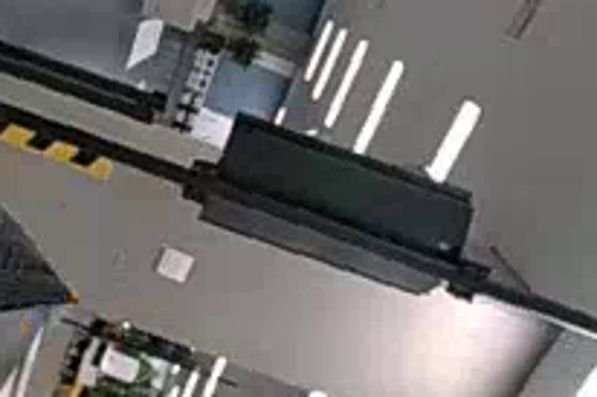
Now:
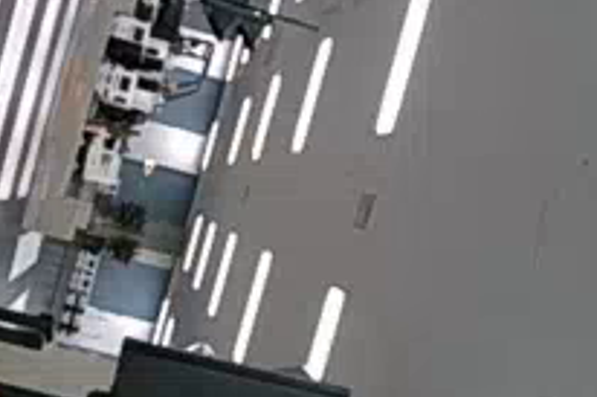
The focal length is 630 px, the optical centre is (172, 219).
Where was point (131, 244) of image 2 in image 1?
[253, 47]
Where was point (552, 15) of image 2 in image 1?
out of view
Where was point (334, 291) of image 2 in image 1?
[468, 107]
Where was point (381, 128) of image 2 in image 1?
out of view
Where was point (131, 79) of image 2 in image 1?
out of view
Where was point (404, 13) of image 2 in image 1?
out of view
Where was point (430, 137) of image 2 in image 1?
out of view
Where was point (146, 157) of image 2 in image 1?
out of view
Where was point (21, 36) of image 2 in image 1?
out of view
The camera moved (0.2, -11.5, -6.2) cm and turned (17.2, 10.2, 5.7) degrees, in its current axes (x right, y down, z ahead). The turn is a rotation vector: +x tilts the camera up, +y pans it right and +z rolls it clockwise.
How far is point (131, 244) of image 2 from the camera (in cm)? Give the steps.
In image 1: (253, 47)
Lens distortion: small
Corrected for the turn = (253, 47) rotated by (-17.2, -10.2, -5.7) degrees = (131, 239)
Parallax in y = 239 − 244 = -5 px, too small to triangulate
Estimated depth ≈ 1212.7 cm
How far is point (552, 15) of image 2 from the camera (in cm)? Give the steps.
In image 1: out of view, so can't triangulate
Estimated depth ≈ 277.0 cm
